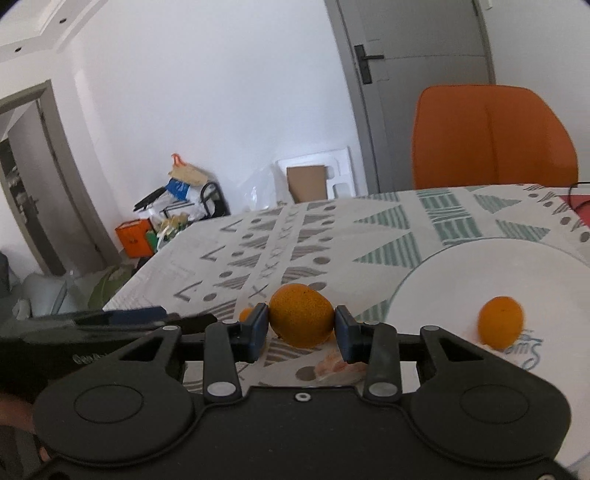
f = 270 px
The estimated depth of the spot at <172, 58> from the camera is 4.6 ft.
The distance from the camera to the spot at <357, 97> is 4.4 ft.
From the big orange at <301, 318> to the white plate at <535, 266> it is 0.7 ft.
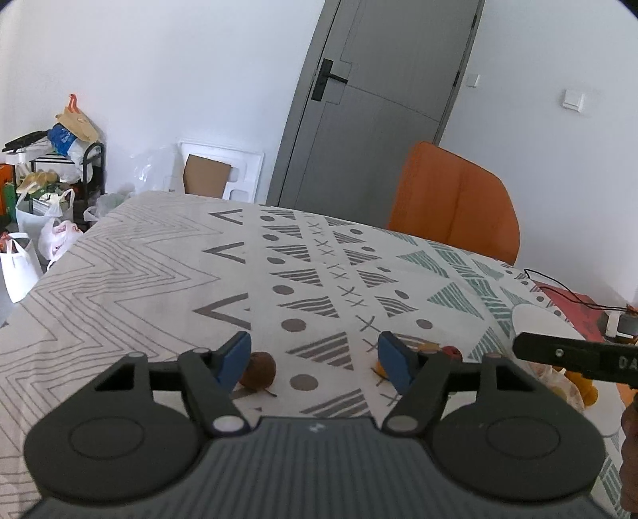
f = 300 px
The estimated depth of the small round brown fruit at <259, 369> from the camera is 0.5 ft.
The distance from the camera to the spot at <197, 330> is 0.6 ft.
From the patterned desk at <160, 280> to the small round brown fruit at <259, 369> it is 0.4 ft.
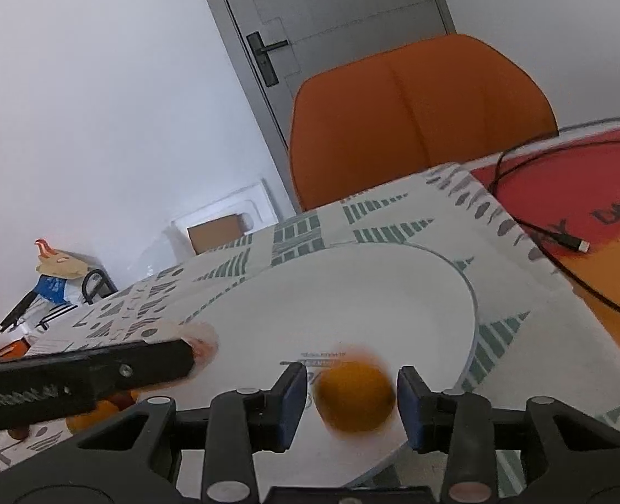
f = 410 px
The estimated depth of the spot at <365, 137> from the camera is 2.3 ft.
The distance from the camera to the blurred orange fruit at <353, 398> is 0.4 ft.
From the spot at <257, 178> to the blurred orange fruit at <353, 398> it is 5.4 ft.
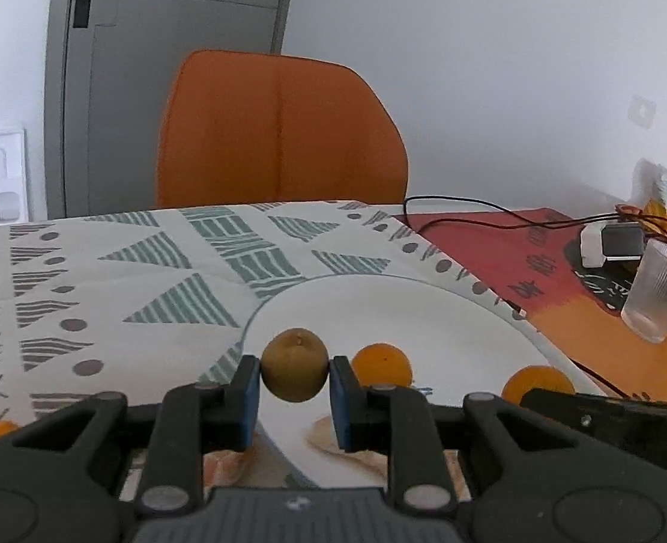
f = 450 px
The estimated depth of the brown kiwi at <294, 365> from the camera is 0.5 ft.
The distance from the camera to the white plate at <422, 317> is 1.1 ft.
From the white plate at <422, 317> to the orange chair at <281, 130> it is 1.7 ft.
